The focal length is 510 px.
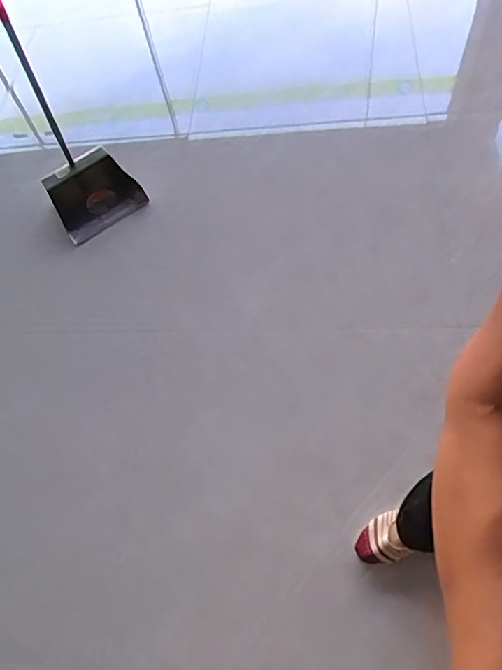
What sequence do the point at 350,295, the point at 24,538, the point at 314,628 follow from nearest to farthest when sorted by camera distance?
the point at 314,628, the point at 24,538, the point at 350,295

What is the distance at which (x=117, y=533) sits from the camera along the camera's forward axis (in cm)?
113.9

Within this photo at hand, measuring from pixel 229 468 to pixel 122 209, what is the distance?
914mm

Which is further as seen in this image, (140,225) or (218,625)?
(140,225)

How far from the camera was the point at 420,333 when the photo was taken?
1.36 metres

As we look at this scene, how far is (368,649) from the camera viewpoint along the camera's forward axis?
3.234 ft

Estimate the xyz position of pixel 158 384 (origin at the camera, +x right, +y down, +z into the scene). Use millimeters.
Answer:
(-249, 132, 1350)

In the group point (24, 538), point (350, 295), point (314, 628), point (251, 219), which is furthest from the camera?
point (251, 219)

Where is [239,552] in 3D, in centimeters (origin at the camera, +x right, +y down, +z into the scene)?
(-2.5, 46.9, 108.1)

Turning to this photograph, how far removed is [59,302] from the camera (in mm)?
1426

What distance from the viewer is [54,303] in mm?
1423

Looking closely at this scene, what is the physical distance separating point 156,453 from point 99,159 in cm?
99.7

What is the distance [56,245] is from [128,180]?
0.33 m

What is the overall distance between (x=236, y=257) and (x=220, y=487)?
704 millimetres

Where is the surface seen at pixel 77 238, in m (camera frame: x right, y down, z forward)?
(-0.541, -0.299, 1.567)

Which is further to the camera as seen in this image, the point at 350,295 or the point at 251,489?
the point at 350,295

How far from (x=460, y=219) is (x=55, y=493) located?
54.97 inches

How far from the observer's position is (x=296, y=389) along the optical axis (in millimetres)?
1331

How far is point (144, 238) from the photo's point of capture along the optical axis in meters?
1.60

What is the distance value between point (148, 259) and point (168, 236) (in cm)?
11.4

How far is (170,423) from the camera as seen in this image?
1303 mm

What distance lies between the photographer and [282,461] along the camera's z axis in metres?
1.22
